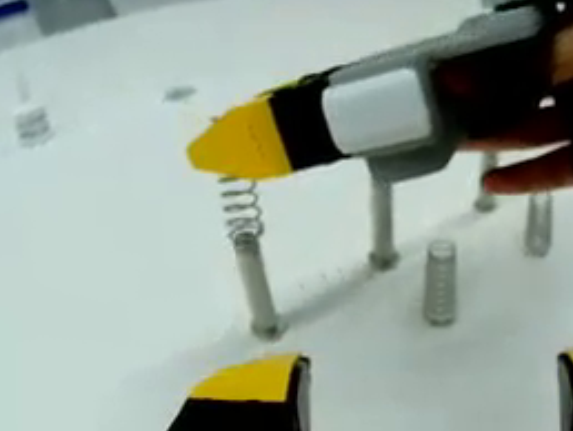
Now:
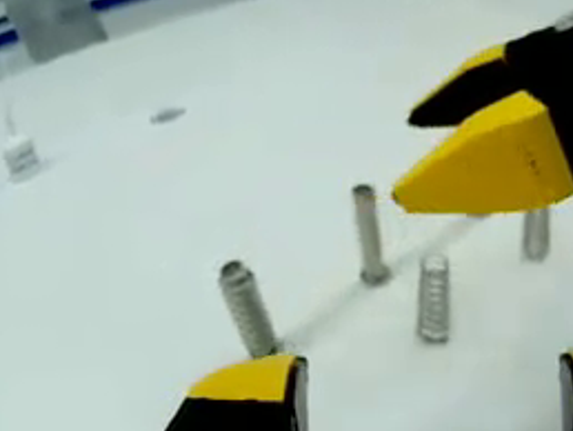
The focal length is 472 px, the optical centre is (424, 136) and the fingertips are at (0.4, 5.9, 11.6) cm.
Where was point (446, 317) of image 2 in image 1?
[452, 303]
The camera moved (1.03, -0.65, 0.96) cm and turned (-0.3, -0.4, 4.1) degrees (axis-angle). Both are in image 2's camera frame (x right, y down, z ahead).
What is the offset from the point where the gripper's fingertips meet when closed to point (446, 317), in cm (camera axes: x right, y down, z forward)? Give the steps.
Same point in image 1: (452, 303)
Lens distortion: small
Corrected for the turn = (452, 303) rotated by (0.3, 0.4, -4.1) degrees = (467, 298)
Shift in x = 467 - 446 = 21 px
Pixels from centre = 467 - 424 = 43 px
Depth = (focal length * move right - pixels from centre * move ahead) / shift = (472 * 1.03 - 43 * 0.96) / 21 = (486.16 - 41.28) / 21 = 444.88 / 21 = 21.2 cm
Right of the camera: about 1.1 cm
Down from the camera: about 8.6 cm
From the fingertips = (right, down, depth) - fingertips = (1.1, 8.6, 21.2) - (0.4, 5.9, 11.6) = (0.7, 2.7, 9.6) cm
Is that point where the fingertips would close? no
